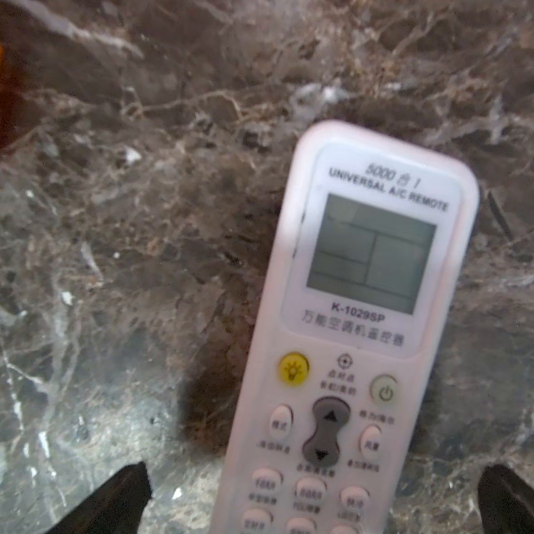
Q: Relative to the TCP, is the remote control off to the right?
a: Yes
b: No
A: a
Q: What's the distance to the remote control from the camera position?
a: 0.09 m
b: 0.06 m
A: a
